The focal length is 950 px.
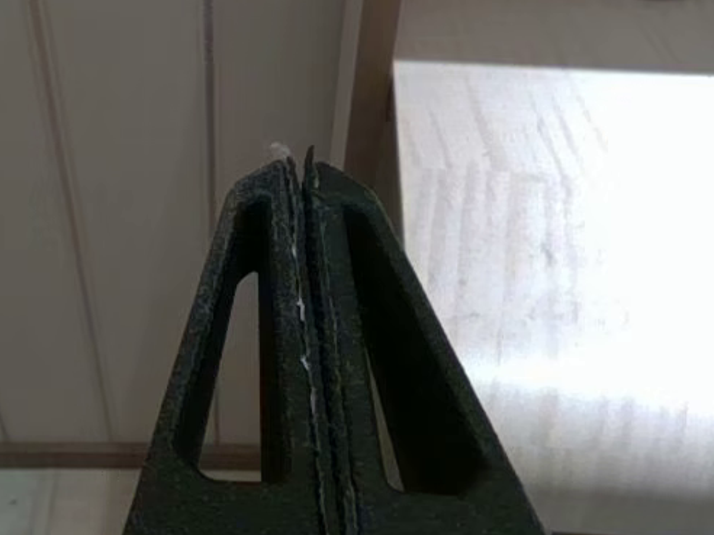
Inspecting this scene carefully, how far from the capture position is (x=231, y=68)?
0.68 m

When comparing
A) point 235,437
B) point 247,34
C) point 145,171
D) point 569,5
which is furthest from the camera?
point 235,437

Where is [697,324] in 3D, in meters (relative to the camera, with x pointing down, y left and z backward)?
(0.021, -0.127, -0.385)

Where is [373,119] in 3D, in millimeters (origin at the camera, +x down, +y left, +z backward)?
(-74, -7, -481)

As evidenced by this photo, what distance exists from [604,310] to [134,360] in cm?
64.8

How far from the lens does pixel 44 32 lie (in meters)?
0.65

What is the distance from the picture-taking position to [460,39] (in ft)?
1.60

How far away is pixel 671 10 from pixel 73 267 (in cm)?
53.9

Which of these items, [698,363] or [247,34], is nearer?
[698,363]

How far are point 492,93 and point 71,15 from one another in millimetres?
330

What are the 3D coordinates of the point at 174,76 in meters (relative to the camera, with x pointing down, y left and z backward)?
(-0.141, 0.136, -0.685)

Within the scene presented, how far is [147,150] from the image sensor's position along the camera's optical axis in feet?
2.42

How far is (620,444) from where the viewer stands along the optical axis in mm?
362

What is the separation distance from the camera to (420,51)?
0.48 meters

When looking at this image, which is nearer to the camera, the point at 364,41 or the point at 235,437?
the point at 364,41

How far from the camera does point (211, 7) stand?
2.109ft

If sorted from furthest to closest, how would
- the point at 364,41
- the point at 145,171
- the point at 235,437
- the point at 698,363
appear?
the point at 235,437, the point at 145,171, the point at 364,41, the point at 698,363

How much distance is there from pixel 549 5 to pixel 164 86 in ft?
0.99

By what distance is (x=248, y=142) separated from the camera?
737 millimetres

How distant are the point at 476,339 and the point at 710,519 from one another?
0.358ft

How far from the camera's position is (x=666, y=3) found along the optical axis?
526mm

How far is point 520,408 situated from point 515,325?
0.110 ft

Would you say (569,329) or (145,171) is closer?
(569,329)
